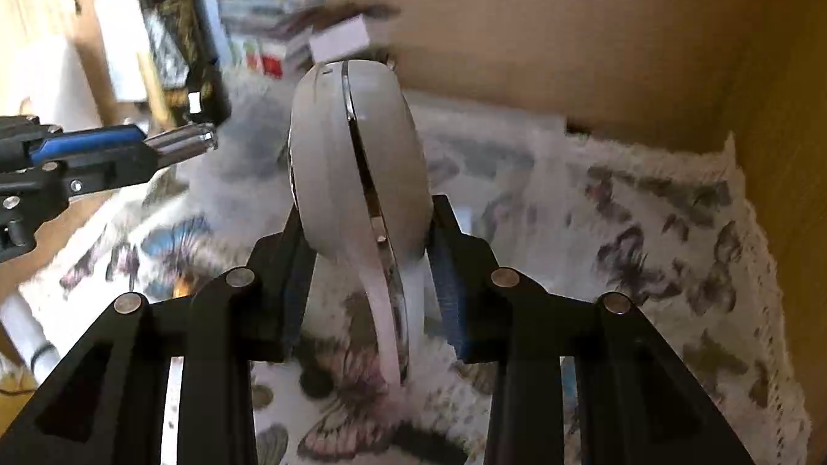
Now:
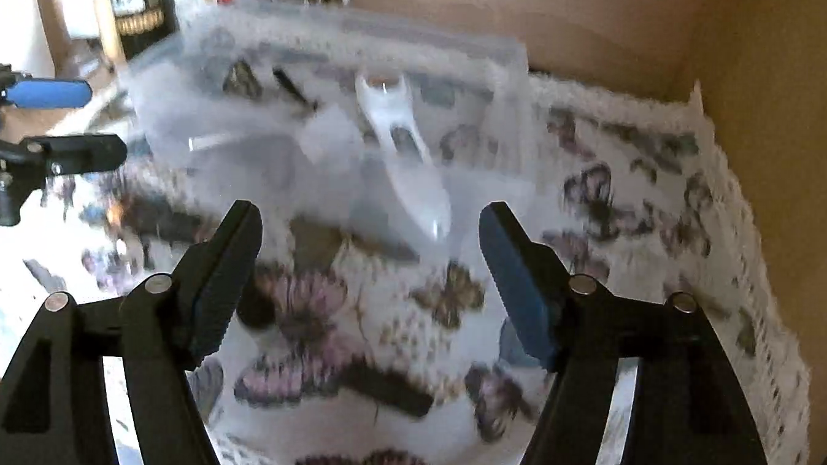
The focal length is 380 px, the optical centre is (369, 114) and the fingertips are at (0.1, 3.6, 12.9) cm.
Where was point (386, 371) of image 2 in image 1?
[429, 432]
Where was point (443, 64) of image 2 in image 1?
[487, 130]
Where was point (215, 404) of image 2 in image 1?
[280, 462]
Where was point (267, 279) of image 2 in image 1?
[326, 354]
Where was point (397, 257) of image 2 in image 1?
[442, 333]
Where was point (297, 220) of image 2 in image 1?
[352, 298]
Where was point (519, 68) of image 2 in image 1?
[558, 132]
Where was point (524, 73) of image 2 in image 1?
[562, 137]
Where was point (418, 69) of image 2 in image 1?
[463, 137]
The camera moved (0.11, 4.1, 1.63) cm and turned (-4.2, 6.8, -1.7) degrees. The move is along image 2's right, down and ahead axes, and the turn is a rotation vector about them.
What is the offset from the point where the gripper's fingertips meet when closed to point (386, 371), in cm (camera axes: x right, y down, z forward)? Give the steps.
Same point in image 1: (429, 432)
Lens distortion: too large to triangulate
Estimated depth ≈ 15.0 cm
Right of the camera ≈ 0.8 cm
Down from the camera ≈ 12.2 cm
From the fingertips = (right, down, depth) - fingertips = (0.8, 12.2, 15.0) - (0.1, 3.6, 12.9) = (0.7, 8.6, 2.1) cm
Between the fingers? no
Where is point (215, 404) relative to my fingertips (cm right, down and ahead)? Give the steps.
Same point in image 1: (280, 462)
Lens distortion: too large to triangulate
Estimated depth ≈ 12.5 cm
Right of the camera ≈ -7.1 cm
Down from the camera ≈ 13.3 cm
From the fingertips = (right, down, depth) - fingertips = (-7.1, 13.3, 12.5) - (0.1, 3.6, 12.9) = (-7.2, 9.7, -0.4) cm
Between the fingers? no
